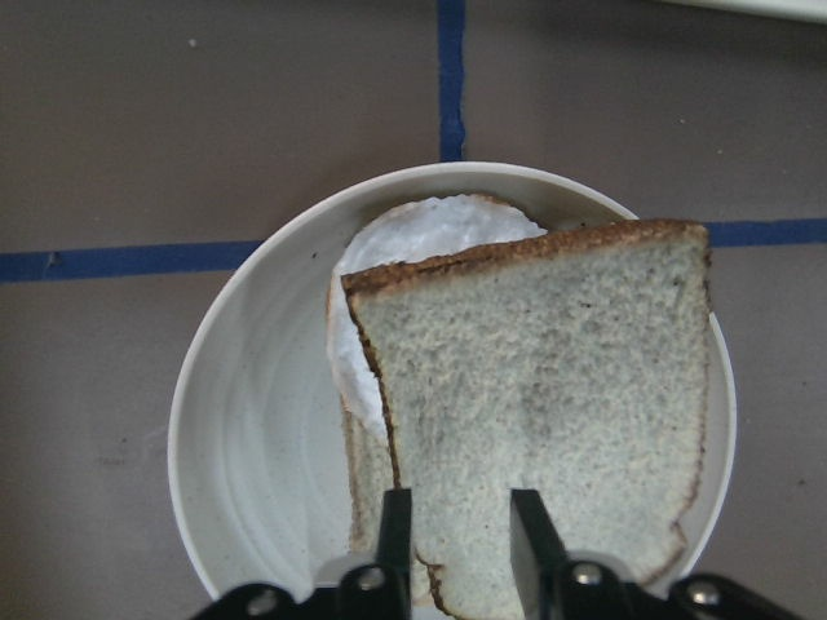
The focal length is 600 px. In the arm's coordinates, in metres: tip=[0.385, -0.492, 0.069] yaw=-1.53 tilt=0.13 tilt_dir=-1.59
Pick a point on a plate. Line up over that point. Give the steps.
Plate: pixel (256, 444)
Spot straight below the gripper: (440, 480)
Error right in the picture ≈ -0.062 m
Error up in the picture ≈ 0.005 m
Picture right, in the arm's axes = (cos(yaw), sin(yaw)) = (cos(-1.53), sin(-1.53)) = (0.041, -0.999)
Picture up, in the arm's axes = (-sin(yaw), cos(yaw)) = (0.999, 0.041)
Move = error right · picture right + error up · picture up = -0.062 · (0.041, -0.999) + 0.005 · (0.999, 0.041) = (0.002, 0.062) m
Goal = tip + move = (0.385, -0.492) + (0.002, 0.062) = (0.387, -0.430) m
Distance to move = √(0.002² + 0.062²) = 0.062 m
Lined up already (within 0.02 m)? 0.062 ≥ 0.02, so no
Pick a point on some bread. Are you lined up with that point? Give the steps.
Bread: pixel (538, 362)
Spot straight below the gripper: (440, 480)
Error right in the picture ≈ 0.030 m
Error up in the picture ≈ 0.039 m
Picture right, in the arm's axes = (cos(yaw), sin(yaw)) = (cos(-1.53), sin(-1.53)) = (0.041, -0.999)
Picture up, in the arm's axes = (-sin(yaw), cos(yaw)) = (0.999, 0.041)
Move = error right · picture right + error up · picture up = 0.030 · (0.041, -0.999) + 0.039 · (0.999, 0.041) = (0.040, -0.028) m
Goal = tip + move = (0.385, -0.492) + (0.040, -0.028) = (0.425, -0.520) m
Distance to move = √(0.040² + (-0.028)²) = 0.049 m
Lined up (within 0.02 m)? 0.049 ≥ 0.02, so no
